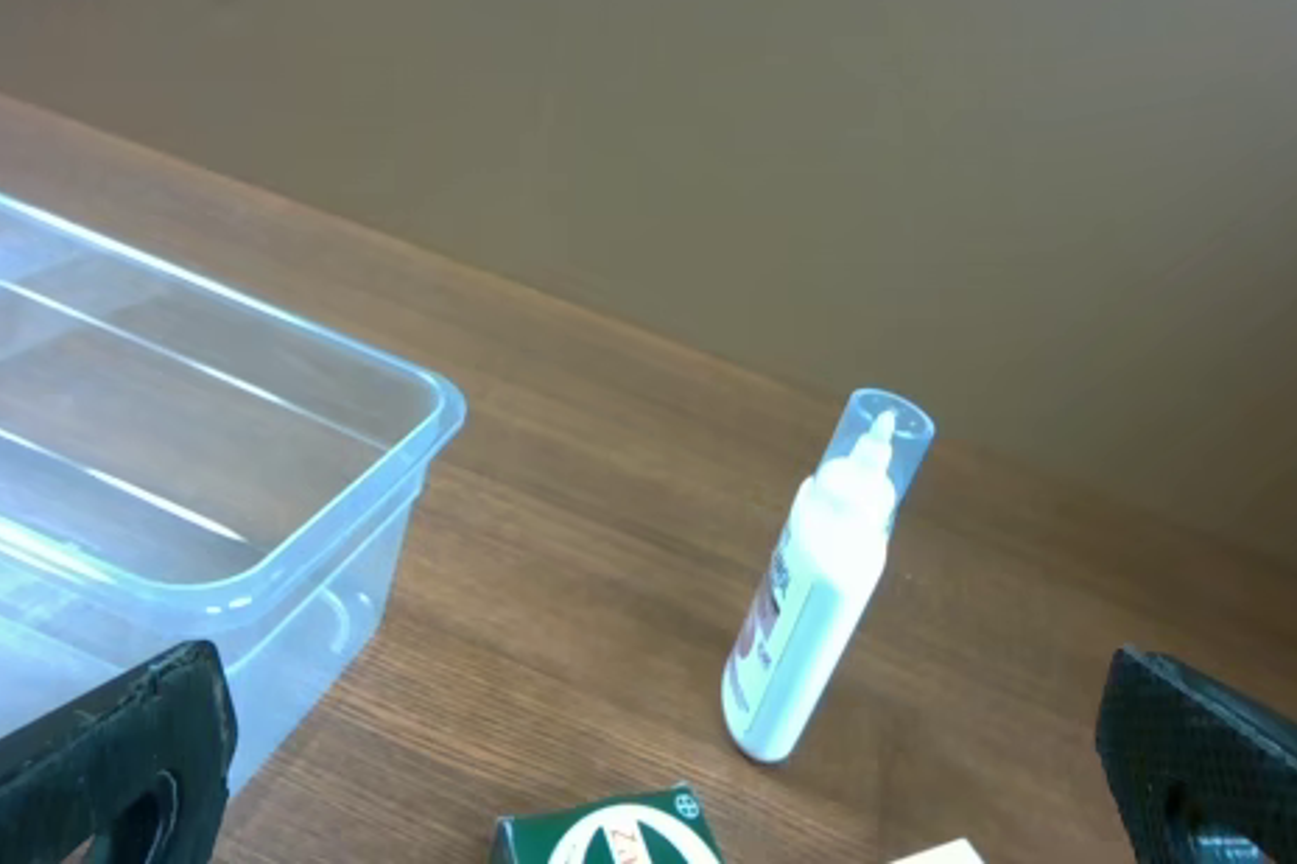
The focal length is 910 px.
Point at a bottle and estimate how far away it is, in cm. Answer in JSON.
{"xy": [820, 582], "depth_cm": 29.8}
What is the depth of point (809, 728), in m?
0.355
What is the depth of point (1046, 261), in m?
0.568
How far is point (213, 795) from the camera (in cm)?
9.1
